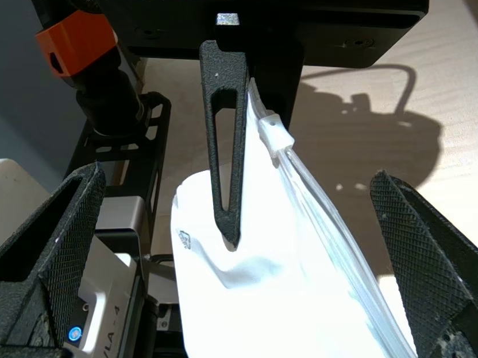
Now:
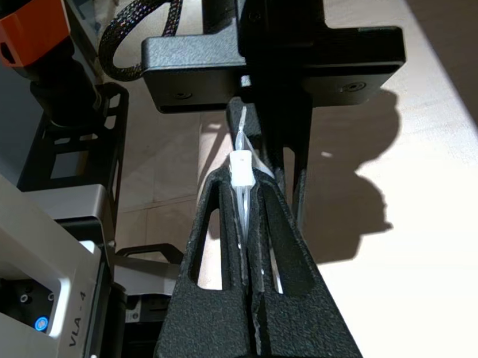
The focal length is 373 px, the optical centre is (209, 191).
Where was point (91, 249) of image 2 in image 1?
[127, 262]
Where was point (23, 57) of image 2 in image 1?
[70, 66]
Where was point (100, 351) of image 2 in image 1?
out of view
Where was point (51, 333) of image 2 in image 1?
[85, 347]
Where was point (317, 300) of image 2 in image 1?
on the gripper
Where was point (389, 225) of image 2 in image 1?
hidden
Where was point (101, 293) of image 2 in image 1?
[135, 307]
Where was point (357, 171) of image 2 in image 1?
hidden
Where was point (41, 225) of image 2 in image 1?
hidden
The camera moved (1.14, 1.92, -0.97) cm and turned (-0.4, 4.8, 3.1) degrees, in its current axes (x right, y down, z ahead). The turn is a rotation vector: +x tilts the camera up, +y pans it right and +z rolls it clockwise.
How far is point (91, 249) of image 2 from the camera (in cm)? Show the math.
In image 1: (127, 262)
Lens distortion: small
Corrected for the turn = (127, 262) rotated by (0.4, -4.8, -3.1) degrees = (98, 266)
Shift in y = 266 - 249 = 17 px
Pixels from centre = 266 - 191 = 75 px
Depth = (focal length * move down - pixels from centre * move ahead) / shift = (373 * 1.92 - 75 * (-0.97)) / 17 = (716.16 - (-72.75)) / 17 = 788.91 / 17 = 46.4 cm
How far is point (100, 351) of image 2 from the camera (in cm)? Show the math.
In image 1: out of view, so can't triangulate
Estimated depth ≈ 43.5 cm
